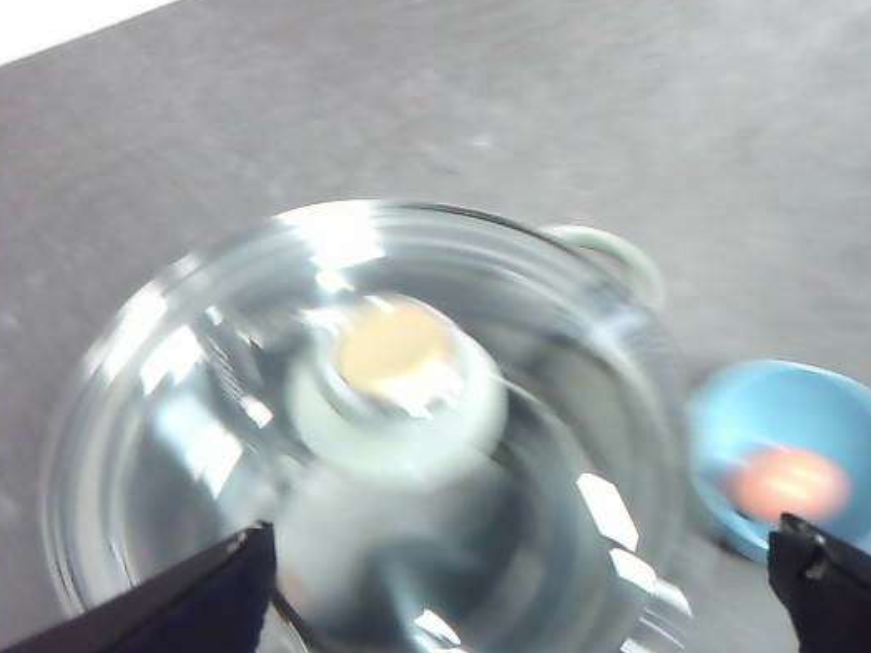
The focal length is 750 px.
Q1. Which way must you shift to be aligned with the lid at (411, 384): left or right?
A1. left

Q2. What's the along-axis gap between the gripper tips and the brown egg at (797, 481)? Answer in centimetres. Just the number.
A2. 24.3

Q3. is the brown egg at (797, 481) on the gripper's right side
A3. yes

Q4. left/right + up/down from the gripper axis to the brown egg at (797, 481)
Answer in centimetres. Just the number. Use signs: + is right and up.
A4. 14.3, -11.4

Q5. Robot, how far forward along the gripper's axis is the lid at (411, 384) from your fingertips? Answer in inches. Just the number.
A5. 4.3

